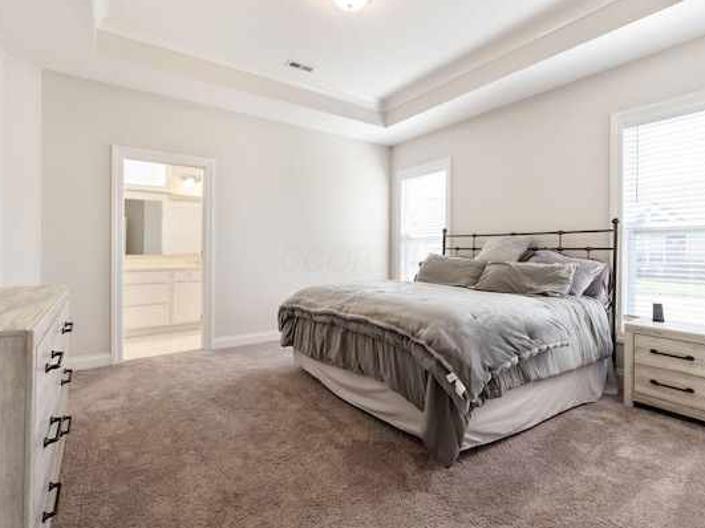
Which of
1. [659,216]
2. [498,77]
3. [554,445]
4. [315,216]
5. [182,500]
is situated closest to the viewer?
[182,500]

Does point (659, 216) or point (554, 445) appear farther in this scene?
point (659, 216)

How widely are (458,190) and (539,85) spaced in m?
1.41

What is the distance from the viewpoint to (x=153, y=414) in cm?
252

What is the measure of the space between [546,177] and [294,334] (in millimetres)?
2826

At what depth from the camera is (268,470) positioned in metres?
1.86

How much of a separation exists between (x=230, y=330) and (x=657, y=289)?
406 cm

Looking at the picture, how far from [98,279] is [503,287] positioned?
3671 millimetres

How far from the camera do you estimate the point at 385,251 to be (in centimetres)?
560

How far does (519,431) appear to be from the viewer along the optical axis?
2184mm

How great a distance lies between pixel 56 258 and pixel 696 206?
5.18 m

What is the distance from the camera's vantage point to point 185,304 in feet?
17.2

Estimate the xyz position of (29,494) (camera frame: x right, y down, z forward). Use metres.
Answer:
(-0.78, 0.56, 0.93)

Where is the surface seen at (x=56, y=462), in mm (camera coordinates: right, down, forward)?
(-1187, 796, 1551)

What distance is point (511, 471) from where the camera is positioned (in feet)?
5.91

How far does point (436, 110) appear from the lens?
4.08 meters

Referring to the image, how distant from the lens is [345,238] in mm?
5164

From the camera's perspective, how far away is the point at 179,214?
18.7 feet

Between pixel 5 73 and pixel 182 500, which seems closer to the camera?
pixel 182 500

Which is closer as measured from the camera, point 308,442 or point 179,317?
point 308,442

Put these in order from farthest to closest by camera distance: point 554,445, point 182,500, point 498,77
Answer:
point 498,77 → point 554,445 → point 182,500

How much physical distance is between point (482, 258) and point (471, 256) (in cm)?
65

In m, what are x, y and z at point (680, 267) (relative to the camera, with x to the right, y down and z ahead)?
(2.44, 0.02, 2.69)
